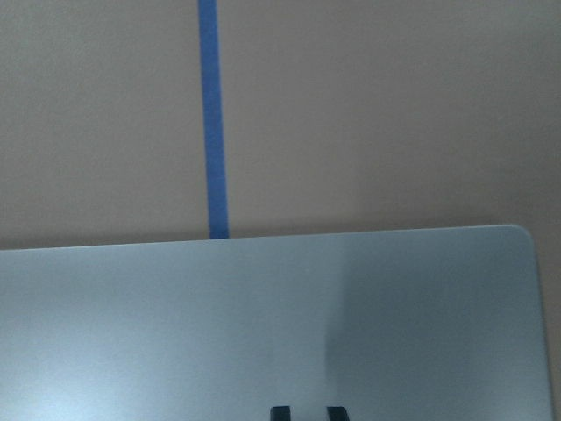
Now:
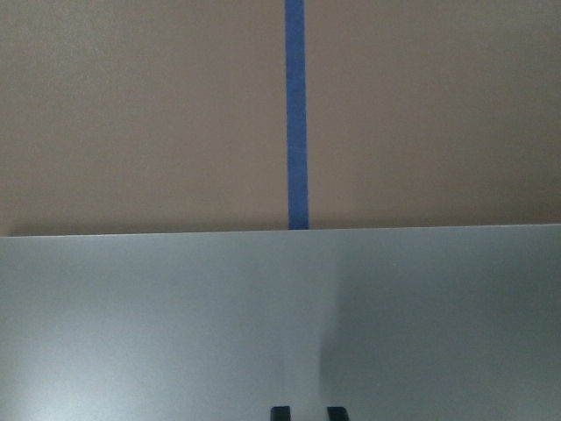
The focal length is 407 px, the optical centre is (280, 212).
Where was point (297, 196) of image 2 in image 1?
[220, 204]
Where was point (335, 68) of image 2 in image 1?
[255, 78]
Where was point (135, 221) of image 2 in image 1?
[62, 233]
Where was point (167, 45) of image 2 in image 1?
[91, 58]
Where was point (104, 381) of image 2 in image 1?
[32, 391]
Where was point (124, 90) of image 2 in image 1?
[48, 104]
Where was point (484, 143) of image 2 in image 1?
[400, 148]
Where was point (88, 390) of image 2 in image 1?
[17, 400]
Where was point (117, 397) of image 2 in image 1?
[45, 406]
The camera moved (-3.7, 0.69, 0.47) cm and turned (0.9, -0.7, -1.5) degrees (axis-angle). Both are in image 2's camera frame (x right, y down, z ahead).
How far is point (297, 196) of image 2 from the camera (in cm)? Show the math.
In image 1: (220, 204)
Lens distortion: small
Without the rotation = (220, 204) rotated by (-0.9, 0.7, 1.5) degrees = (225, 209)
Shift in x = 225 - 297 = -72 px
Pixels from centre = 225 - 280 = -55 px
Depth = (focal length × move right - pixels from centre × move ahead) / shift = (407 × (-3.7) - (-55) × 0.47) / (-72) = (-1505.9 - (-25.85)) / (-72) = -1480.05 / (-72) = 20.6 cm
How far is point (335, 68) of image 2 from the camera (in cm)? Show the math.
In image 1: (255, 78)
Lens distortion: small
Without the rotation = (255, 78) rotated by (-0.9, 0.7, 1.5) degrees = (264, 85)
Shift in x = 264 - 335 = -71 px
Pixels from centre = 264 - 280 = -16 px
Depth = (focal length × move right - pixels from centre × move ahead) / shift = (407 × (-3.7) - (-16) × 0.47) / (-71) = (-1505.9 - (-7.52)) / (-71) = -1498.38 / (-71) = 21.1 cm
